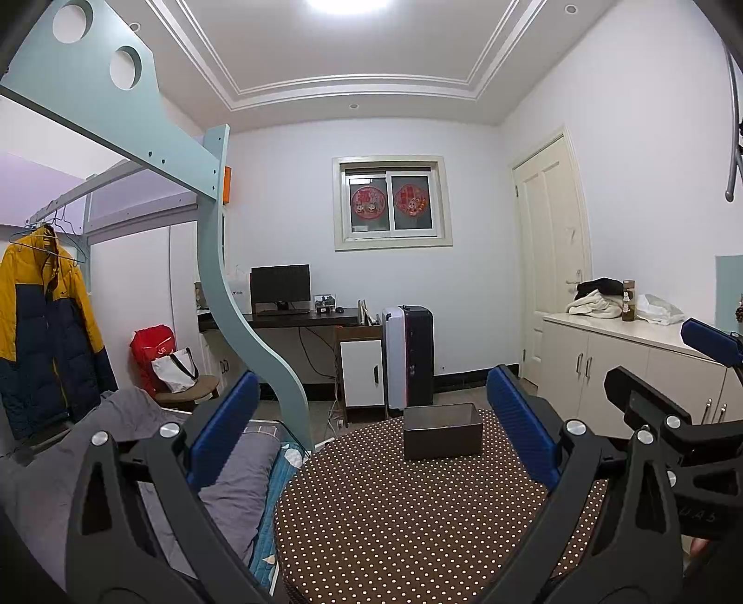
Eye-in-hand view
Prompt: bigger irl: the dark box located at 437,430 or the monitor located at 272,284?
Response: The monitor.

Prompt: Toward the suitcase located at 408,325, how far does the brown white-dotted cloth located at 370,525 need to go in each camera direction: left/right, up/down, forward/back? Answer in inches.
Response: Right 9.3 inches / up 2.5 inches / forward 62.4 inches.

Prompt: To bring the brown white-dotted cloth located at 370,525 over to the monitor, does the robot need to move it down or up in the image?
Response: Up.

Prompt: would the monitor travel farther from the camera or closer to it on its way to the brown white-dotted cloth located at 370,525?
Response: Closer.

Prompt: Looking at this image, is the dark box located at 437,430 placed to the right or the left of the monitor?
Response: Right.

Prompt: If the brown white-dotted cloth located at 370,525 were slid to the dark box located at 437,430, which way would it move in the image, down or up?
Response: Up.

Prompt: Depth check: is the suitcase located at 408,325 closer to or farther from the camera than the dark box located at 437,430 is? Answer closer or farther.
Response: Farther.

